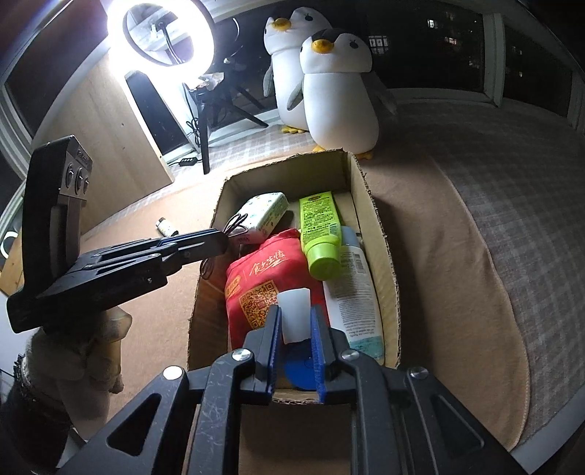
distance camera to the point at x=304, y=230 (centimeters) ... 23.5
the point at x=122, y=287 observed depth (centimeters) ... 8.6
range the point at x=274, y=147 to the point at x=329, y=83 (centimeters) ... 21.1
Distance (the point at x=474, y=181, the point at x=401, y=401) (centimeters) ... 34.8
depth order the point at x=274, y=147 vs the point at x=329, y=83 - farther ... point at x=274, y=147
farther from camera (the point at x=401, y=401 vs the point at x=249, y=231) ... point at x=249, y=231
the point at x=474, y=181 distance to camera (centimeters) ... 25.1
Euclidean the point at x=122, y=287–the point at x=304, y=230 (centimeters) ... 18.1
